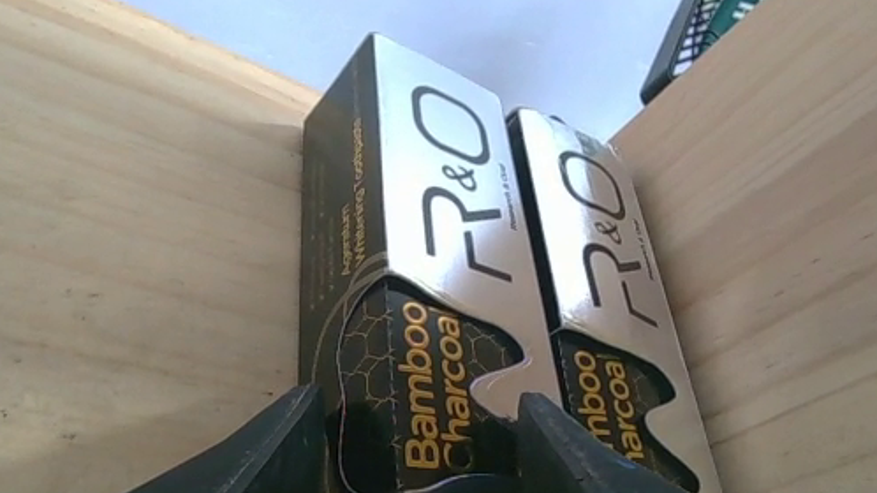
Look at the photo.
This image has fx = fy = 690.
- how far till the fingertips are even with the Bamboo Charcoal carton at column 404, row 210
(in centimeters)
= 4.1
